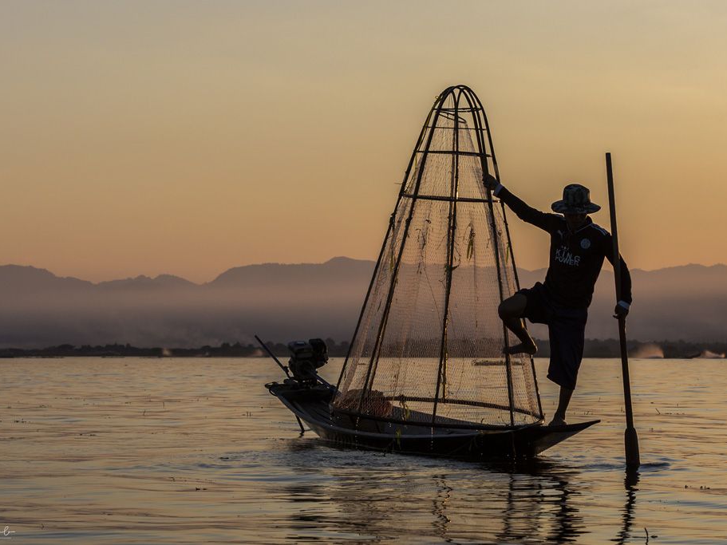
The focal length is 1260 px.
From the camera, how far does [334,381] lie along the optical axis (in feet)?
216

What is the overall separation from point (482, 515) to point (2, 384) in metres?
51.5

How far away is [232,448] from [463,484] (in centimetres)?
743

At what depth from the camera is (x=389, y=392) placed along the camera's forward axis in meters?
23.0

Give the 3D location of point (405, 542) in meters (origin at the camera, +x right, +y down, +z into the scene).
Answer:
(0.44, 2.82, 13.13)

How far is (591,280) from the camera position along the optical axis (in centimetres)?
1877

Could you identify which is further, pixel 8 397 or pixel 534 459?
pixel 8 397

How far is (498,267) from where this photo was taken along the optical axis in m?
21.9

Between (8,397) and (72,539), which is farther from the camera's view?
(8,397)

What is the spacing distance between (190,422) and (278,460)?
11.0 m

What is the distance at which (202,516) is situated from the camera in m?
15.0

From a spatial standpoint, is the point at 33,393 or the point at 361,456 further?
the point at 33,393

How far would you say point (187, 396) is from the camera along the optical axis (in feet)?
162

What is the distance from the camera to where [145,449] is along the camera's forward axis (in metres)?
24.0

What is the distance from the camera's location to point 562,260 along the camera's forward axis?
18.6 metres

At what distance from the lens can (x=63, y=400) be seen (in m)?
45.4

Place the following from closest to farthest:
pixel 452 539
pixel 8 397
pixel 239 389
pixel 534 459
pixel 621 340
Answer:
pixel 452 539 < pixel 621 340 < pixel 534 459 < pixel 8 397 < pixel 239 389

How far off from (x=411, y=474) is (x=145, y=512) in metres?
5.12

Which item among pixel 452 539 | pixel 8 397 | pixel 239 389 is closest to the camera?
pixel 452 539

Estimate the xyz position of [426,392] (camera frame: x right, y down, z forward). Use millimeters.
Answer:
(1170, 2221, 23330)

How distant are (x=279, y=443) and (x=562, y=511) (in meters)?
11.2

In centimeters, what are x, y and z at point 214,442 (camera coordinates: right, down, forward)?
(-307, 350, 2592)

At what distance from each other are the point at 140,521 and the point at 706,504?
7.15m
